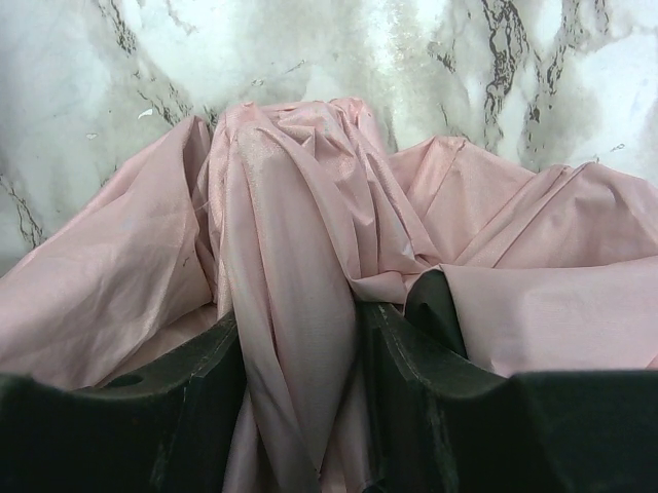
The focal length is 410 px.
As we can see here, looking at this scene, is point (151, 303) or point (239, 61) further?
point (239, 61)

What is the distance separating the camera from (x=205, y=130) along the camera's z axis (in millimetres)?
137

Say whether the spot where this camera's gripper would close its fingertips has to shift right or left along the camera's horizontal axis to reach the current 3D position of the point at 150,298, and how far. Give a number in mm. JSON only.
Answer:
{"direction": "left", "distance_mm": 43}

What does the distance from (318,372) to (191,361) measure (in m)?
0.04

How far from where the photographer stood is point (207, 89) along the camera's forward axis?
151 mm

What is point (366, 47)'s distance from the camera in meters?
0.14

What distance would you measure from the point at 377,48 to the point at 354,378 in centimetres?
11.1

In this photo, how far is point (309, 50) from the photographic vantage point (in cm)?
14.4

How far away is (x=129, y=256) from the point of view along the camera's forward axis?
106 millimetres

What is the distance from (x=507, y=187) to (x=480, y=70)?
4.2cm

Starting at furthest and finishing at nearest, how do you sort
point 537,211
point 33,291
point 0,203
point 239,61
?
point 0,203 → point 239,61 → point 537,211 → point 33,291

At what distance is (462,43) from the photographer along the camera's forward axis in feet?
0.45

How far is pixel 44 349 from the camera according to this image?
3.82 inches

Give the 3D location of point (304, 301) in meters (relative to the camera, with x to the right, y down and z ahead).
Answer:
(-0.007, 0.014, 0.105)

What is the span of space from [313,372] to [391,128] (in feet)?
0.29

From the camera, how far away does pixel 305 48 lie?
143 mm

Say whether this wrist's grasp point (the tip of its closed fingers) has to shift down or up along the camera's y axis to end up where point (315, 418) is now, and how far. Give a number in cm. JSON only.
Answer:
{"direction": "down", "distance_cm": 2.6}

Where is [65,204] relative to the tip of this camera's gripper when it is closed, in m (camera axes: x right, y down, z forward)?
(-0.106, -0.038, 0.019)

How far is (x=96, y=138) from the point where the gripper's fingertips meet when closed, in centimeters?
10.9

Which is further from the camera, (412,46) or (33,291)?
(412,46)

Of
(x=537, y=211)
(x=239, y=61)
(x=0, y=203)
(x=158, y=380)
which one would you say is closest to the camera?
(x=158, y=380)

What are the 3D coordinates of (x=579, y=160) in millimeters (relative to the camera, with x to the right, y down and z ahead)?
(88, -31, 142)

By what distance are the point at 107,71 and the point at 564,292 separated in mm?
172

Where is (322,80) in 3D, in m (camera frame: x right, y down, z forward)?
(-0.003, -0.061, 0.145)

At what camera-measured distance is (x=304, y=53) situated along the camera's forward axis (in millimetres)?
144

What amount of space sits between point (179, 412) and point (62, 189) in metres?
0.15

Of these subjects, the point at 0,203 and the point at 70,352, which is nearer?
the point at 70,352
